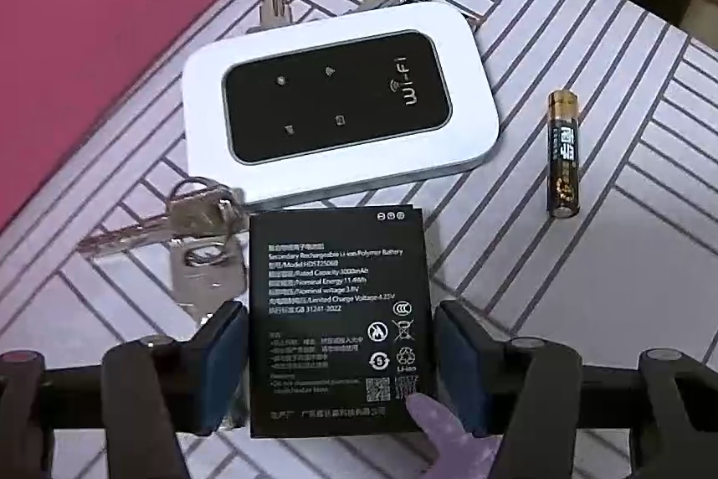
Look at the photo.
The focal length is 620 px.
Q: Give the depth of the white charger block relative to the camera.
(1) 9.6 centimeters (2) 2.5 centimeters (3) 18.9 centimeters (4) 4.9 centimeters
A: (3) 18.9 centimeters
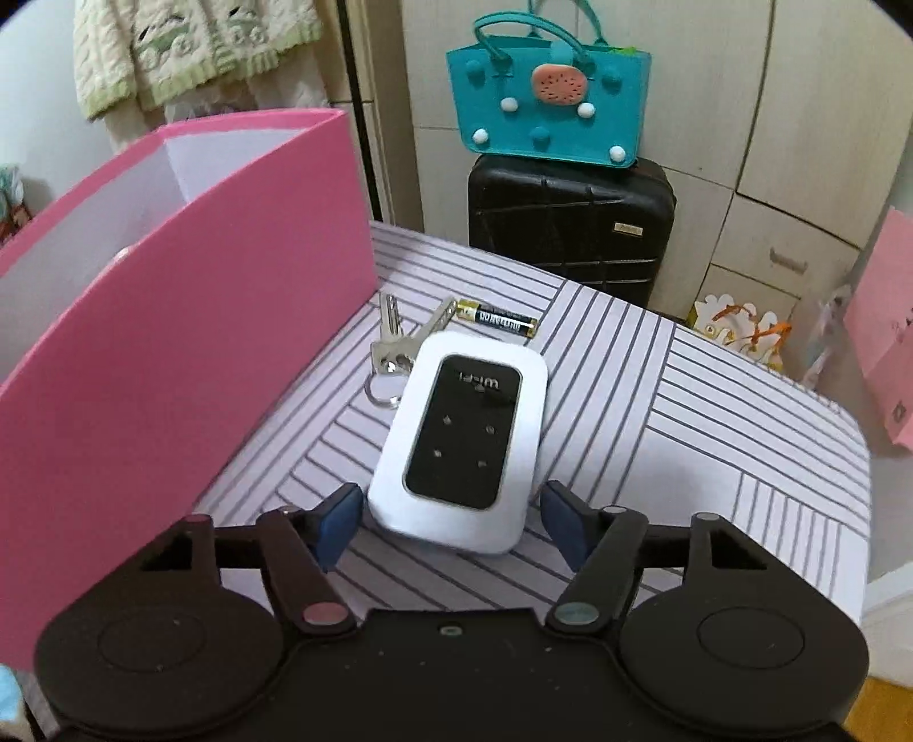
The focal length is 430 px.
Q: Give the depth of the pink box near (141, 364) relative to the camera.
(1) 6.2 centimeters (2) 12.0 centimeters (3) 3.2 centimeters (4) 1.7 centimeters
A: (2) 12.0 centimeters
